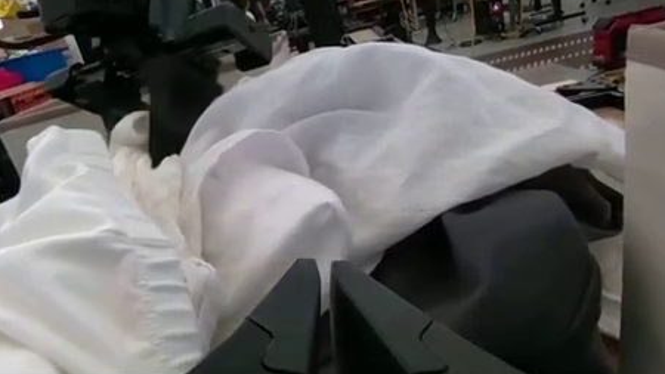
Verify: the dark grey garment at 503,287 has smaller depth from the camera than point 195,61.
yes
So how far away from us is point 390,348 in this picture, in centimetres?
7 centimetres
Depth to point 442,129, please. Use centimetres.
23 centimetres
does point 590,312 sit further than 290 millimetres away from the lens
no
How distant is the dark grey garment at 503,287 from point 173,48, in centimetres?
24 centimetres
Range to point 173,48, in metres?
0.31 metres
